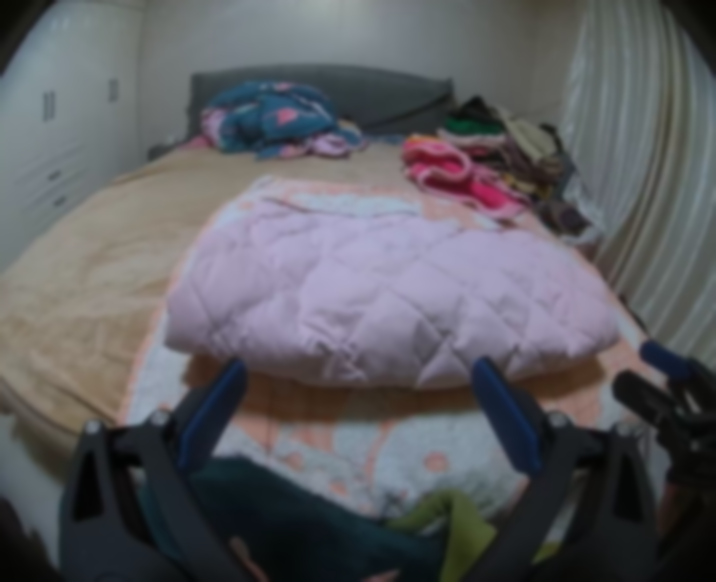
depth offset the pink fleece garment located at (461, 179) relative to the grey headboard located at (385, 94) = -915 mm
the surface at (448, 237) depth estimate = 404 mm
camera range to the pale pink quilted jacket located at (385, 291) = 249 mm
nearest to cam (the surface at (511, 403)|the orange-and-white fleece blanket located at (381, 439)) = the surface at (511, 403)
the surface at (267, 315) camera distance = 216 mm
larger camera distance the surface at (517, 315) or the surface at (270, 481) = the surface at (517, 315)
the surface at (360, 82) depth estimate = 1705 mm
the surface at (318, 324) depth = 224 mm
